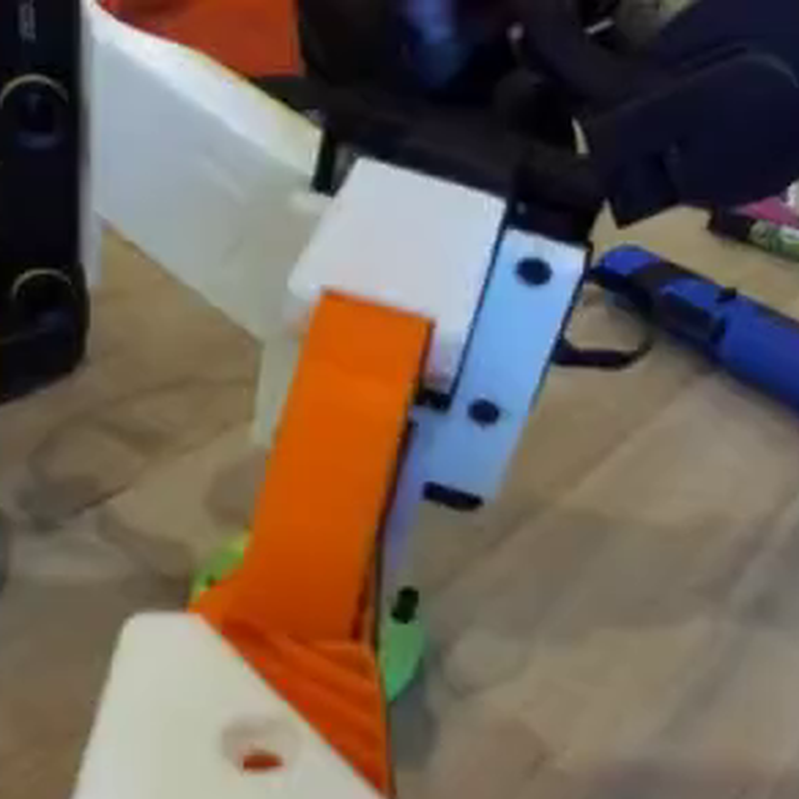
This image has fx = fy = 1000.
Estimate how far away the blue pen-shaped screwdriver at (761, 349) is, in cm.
58.3
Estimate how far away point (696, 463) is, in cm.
53.4
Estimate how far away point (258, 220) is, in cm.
25.5
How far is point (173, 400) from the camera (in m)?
0.49
